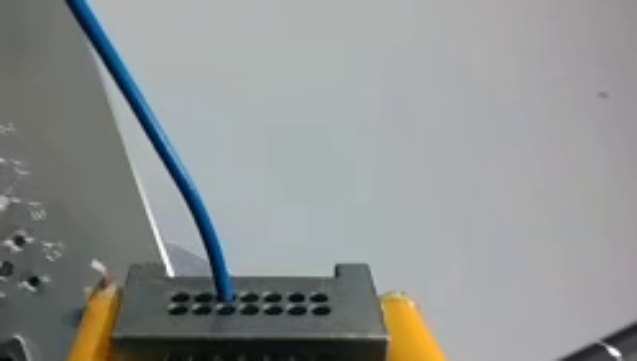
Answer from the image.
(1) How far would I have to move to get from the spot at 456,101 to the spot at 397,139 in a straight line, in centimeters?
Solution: I get 5 centimetres.
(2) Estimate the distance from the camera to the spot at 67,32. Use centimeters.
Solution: That's 36 centimetres.
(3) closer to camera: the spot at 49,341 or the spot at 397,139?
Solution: Closer: the spot at 49,341
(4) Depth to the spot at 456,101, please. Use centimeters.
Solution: Looks like 47 centimetres.
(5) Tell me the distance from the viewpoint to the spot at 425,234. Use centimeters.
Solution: It's about 46 centimetres away.
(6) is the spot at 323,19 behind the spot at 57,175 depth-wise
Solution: Yes
